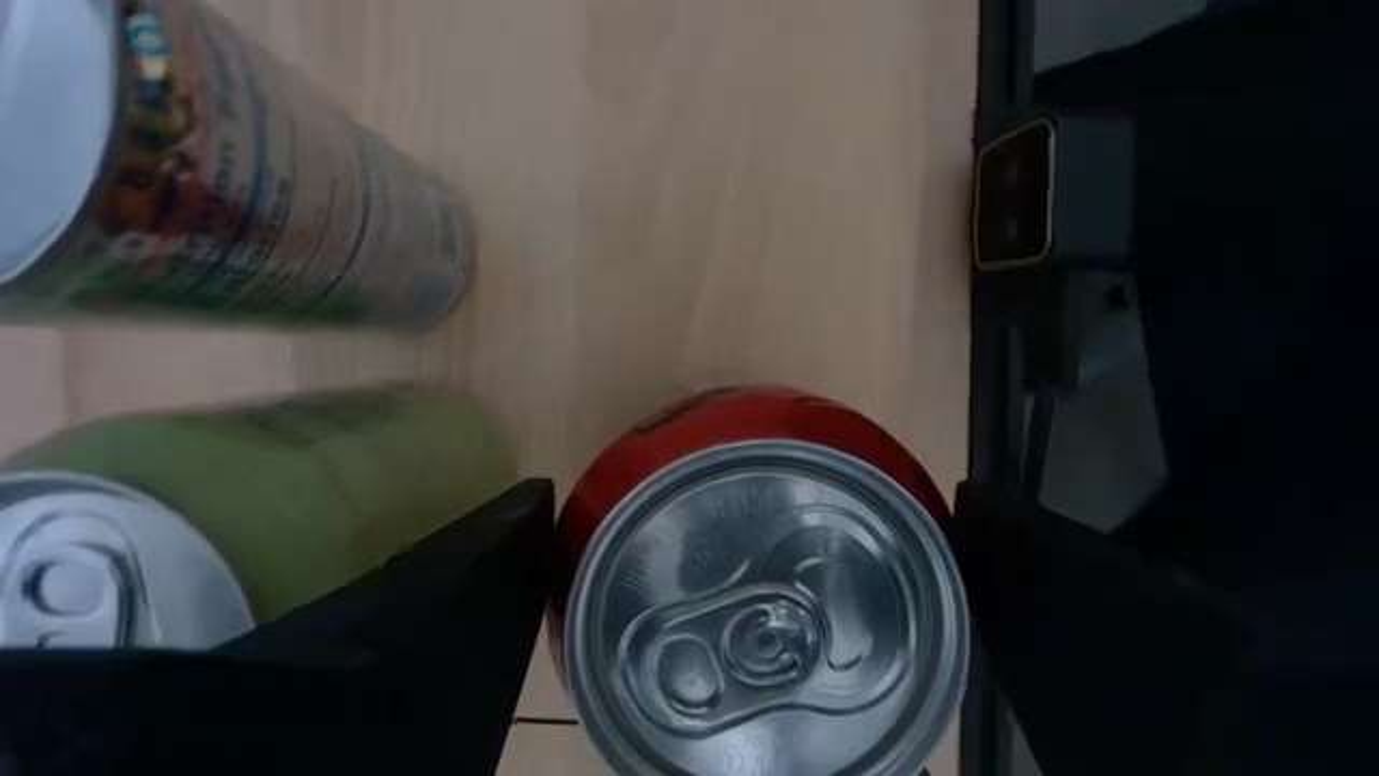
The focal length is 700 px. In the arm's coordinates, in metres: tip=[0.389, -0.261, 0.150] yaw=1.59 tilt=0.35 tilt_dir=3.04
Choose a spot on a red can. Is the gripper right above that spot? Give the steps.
Red can: at (753, 604)
Going straight down, the gripper lands at: (759, 516)
Gap right in the picture ≈ -0.003 m
Gap up in the picture ≈ -0.010 m
Picture right, in the arm's axes = (cos(yaw), sin(yaw)) = (cos(1.59), sin(1.59)) = (-0.019, 1.000)
Picture up, in the arm's axes = (-sin(yaw), cos(yaw)) = (-1.000, -0.019)
Move = gap right · picture right + gap up · picture up = -0.003 · (-0.019, 1.000) + (-0.010) · (-1.000, -0.019) = (0.010, -0.003) m
Goal = tip + move = (0.389, -0.261) + (0.010, -0.003) = (0.399, -0.264) m
Length of the move = √(0.010² + (-0.003)²) = 0.010 m
Lined up (within 0.02 m)? 0.010 < 0.02, so yes
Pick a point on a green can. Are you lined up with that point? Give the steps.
Green can: at (283, 466)
Going straight down, the gripper lands at: (759, 516)
Gap right in the picture ≈ -0.074 m
Gap up in the picture ≈ 0.008 m
Picture right, in the arm's axes = (cos(yaw), sin(yaw)) = (cos(1.59), sin(1.59)) = (-0.019, 1.000)
Picture up, in the arm's axes = (-sin(yaw), cos(yaw)) = (-1.000, -0.019)
Move = gap right · picture right + gap up · picture up = -0.074 · (-0.019, 1.000) + 0.008 · (-1.000, -0.019) = (-0.007, -0.074) m
Goal = tip + move = (0.389, -0.261) + (-0.007, -0.074) = (0.382, -0.335) m
Length of the move = √((-0.007)² + (-0.074)²) = 0.074 m
Lined up (within 0.02 m)? 0.074 ≥ 0.02, so no
